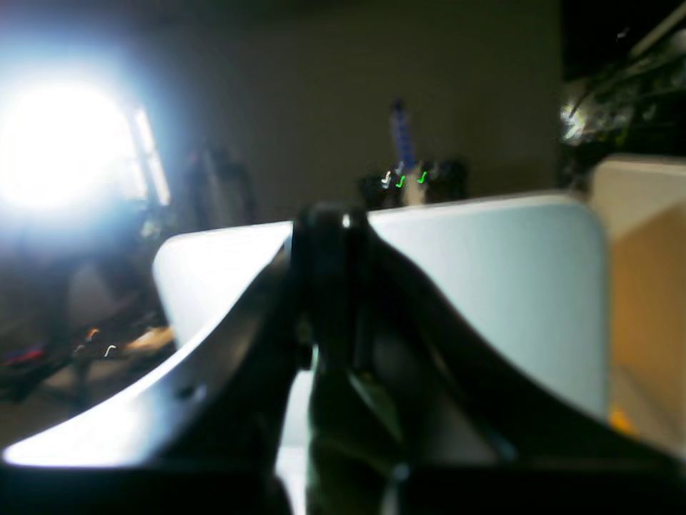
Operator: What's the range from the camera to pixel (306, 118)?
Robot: ~163.4 cm
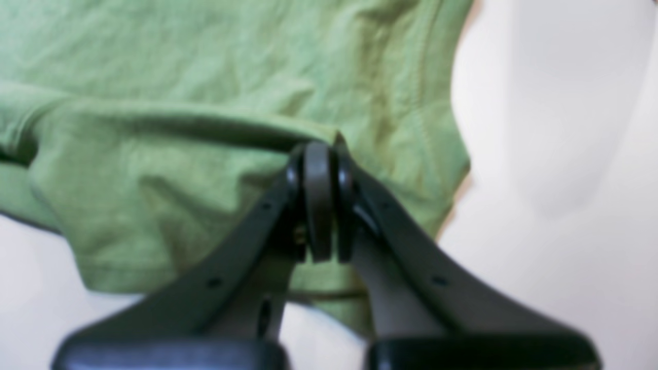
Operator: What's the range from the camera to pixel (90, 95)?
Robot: ~14.1 cm
